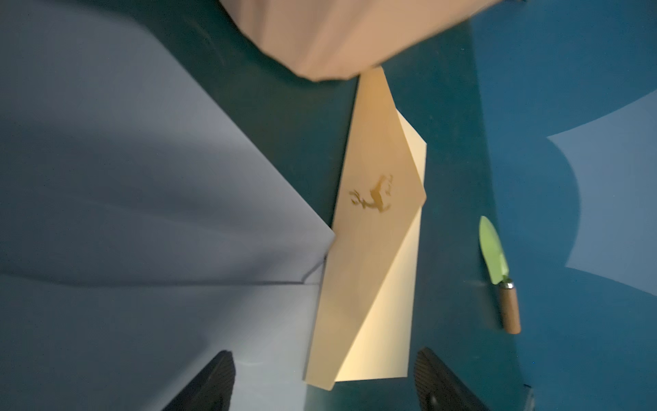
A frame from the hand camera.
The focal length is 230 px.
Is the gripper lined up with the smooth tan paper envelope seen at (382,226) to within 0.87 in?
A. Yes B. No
B

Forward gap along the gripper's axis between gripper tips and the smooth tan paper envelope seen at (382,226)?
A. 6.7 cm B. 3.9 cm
A

